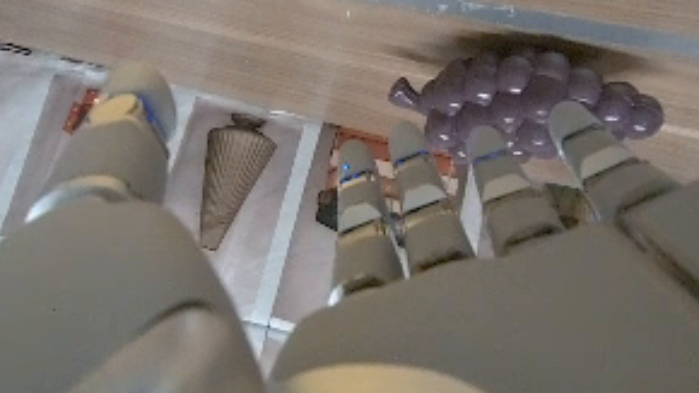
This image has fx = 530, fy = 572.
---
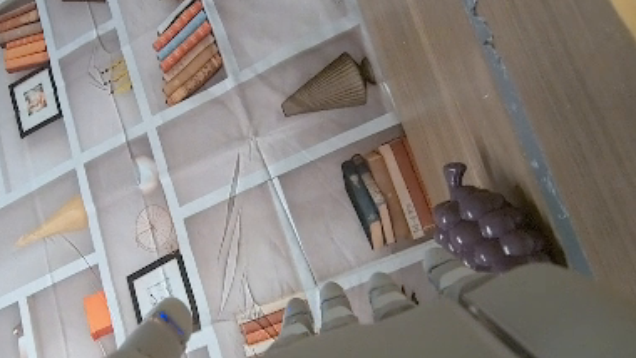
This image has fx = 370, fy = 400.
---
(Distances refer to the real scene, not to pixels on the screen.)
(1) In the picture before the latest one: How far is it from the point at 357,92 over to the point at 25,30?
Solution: Measured point to point, the point at 357,92 and the point at 25,30 are 15.1 inches apart.
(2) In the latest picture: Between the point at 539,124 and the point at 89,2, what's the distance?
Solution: Straight-line distance, the point at 539,124 to the point at 89,2: 27.4 inches.
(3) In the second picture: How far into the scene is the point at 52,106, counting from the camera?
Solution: The picture puts the point at 52,106 at a depth of 23.3 inches.
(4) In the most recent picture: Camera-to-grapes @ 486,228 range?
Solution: Measured from the camera, the grapes @ 486,228 are 10.6 inches away.
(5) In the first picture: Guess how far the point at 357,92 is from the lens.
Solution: Judging by eye, the point at 357,92 is 16.7 inches from the camera.
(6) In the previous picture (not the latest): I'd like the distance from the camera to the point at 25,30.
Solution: From where the picture was taken, the point at 25,30 is about 21.6 inches away.
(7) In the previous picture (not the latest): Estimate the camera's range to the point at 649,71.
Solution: The point at 649,71 is at a depth of 10.4 inches.
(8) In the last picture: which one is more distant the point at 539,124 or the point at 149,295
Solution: Checking the point at 539,124 against the point at 149,295, the farther from the camera turns out to be the point at 149,295.
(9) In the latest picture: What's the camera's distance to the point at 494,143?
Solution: The estimated depth of the point at 494,143 from the camera is 11.9 inches.
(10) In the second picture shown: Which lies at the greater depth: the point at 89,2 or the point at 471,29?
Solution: Out of the point at 89,2 and the point at 471,29, the one further from the camera is the point at 89,2.
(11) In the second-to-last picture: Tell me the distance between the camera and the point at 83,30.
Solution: Looking through the camera, the point at 83,30 is about 19.0 inches away.
